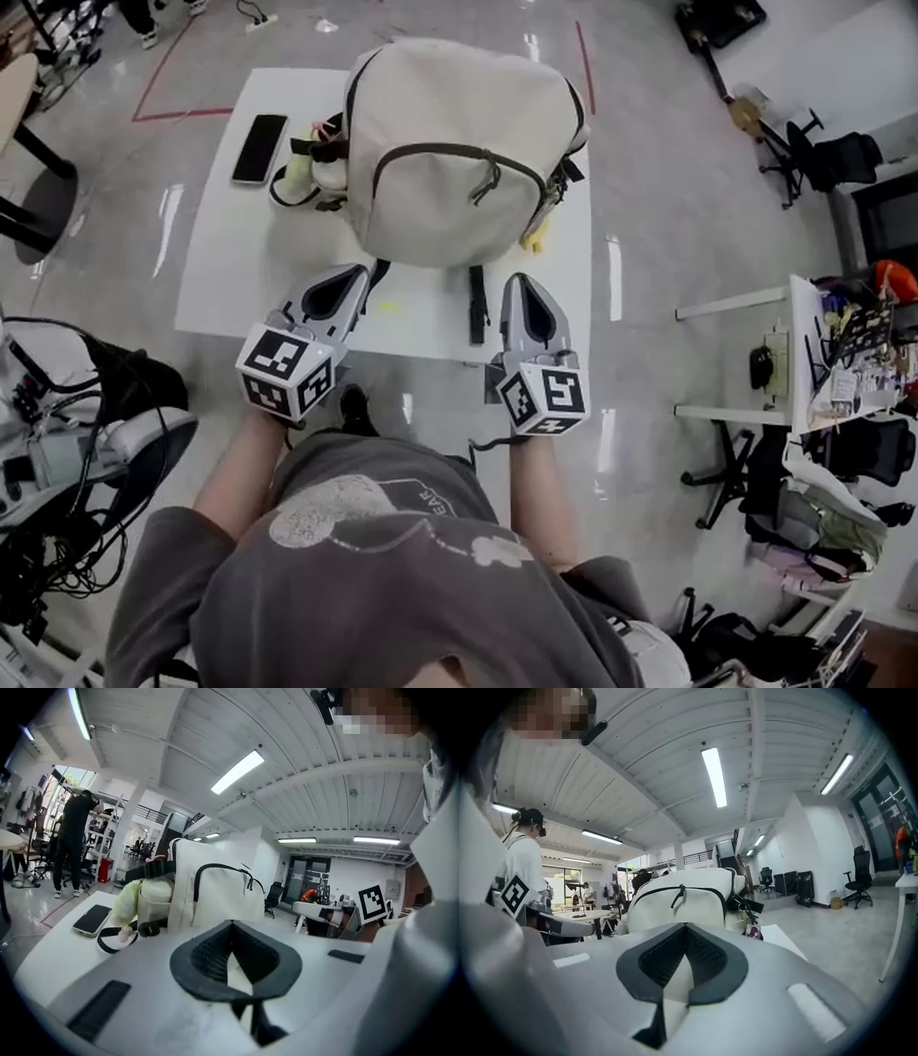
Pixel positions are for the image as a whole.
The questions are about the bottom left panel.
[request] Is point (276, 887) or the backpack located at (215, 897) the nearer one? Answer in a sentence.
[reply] Between point (276, 887) and the backpack located at (215, 897), the one more in the foreground is the backpack located at (215, 897).
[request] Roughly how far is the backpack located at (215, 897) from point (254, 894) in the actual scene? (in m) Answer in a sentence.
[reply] From the backpack located at (215, 897) to point (254, 894) it is 0.14 m.
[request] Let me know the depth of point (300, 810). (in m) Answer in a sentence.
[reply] Relative to the camera, point (300, 810) sits at a depth of 2.15 m.
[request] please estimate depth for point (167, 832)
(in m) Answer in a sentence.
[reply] Along the camera's viewing axis, point (167, 832) is 5.86 m out.
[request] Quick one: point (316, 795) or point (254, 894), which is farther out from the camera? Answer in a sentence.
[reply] Measured from the camera, the farther of point (254, 894) and point (316, 795) is point (316, 795).
